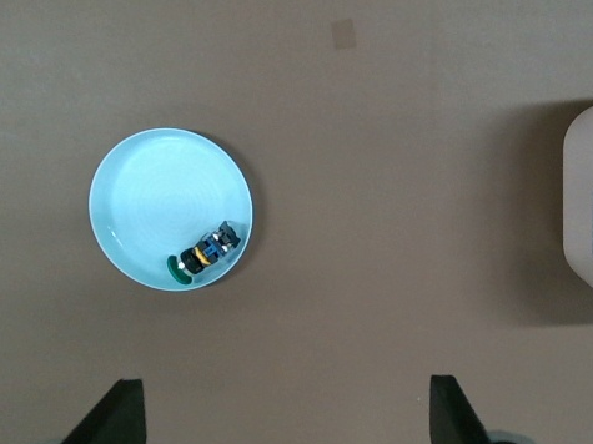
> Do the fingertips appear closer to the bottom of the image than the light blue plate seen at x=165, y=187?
Yes.
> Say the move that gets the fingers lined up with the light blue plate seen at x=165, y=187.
Left by 6.6 inches, up by 1.9 inches.
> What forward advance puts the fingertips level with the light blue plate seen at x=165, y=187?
15.4 inches.
